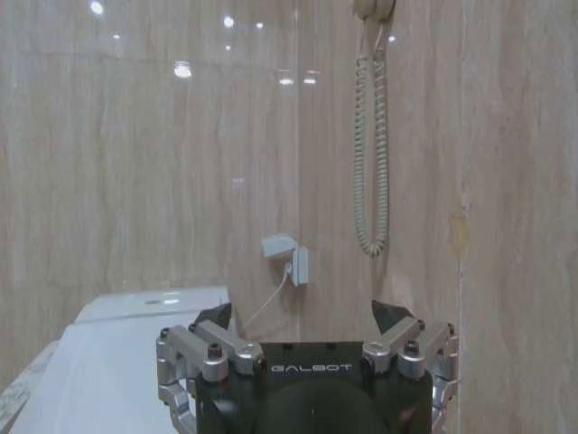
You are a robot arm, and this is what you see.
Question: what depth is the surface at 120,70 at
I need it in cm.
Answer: 96.0cm or so.

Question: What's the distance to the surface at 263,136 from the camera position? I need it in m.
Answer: Somewhere near 1.037m.

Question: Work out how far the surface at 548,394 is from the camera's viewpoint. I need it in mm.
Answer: It's roughly 224mm from the lens.

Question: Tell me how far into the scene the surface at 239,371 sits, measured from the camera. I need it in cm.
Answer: Estimated at 12.9cm.

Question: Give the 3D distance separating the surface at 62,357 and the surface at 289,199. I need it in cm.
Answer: Straight line: 70.0cm.

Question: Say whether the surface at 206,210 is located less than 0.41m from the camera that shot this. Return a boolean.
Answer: False

